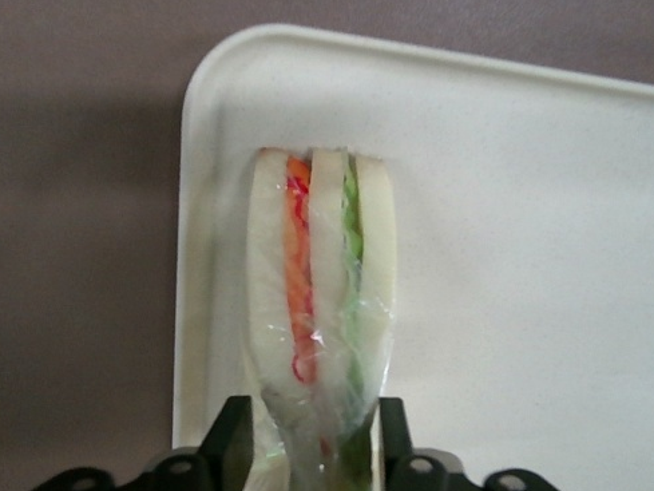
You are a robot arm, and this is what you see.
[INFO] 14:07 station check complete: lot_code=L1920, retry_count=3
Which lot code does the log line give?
The log line gives the lot code as L1920.
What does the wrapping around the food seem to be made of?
It seems to be made of thin clear plastic.
Is the separation between the surface at 321,428 and the camera under 30 centimeters? True or false?
true
Distance to the tray at 566,303 exceeds distance to the sandwich at 321,289 by how much?
~6.9 centimeters
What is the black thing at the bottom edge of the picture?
A gripper's fingers.
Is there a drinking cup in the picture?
No, there isn't.
How far off is the surface at 205,432 from whoever took this picture?
~23.3 centimeters
Estimate the true distance between the tray at 566,303 and the sandwich at 321,289.
~12.8 centimeters
